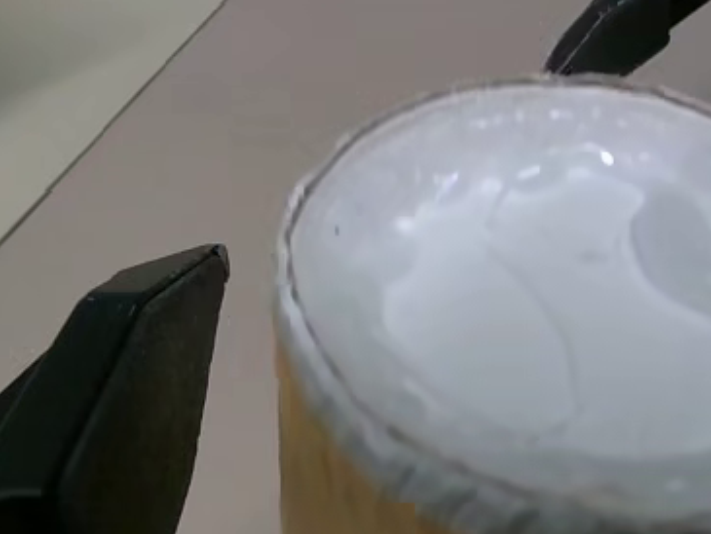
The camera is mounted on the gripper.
How far from the camera would you say the point at column 589, row 38 is? Answer in millimetres. Just the number.
Answer:
203
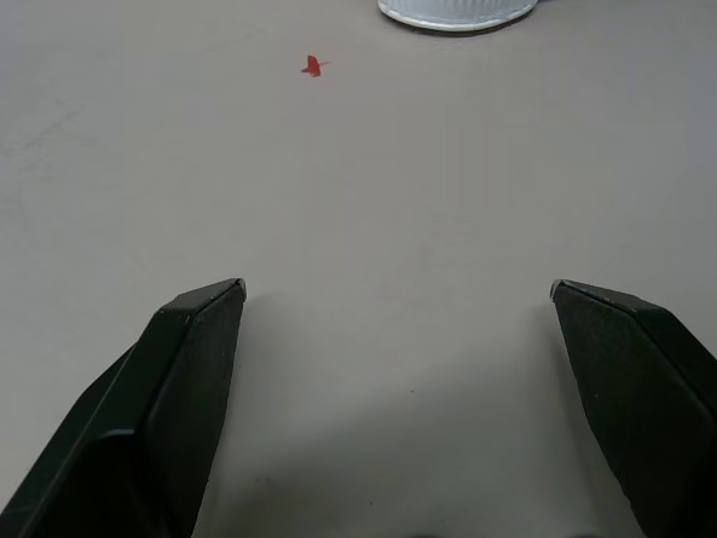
How far from the camera would you say the point at column 421, row 356 is? Answer in millimetres. Just the number.
Answer:
106
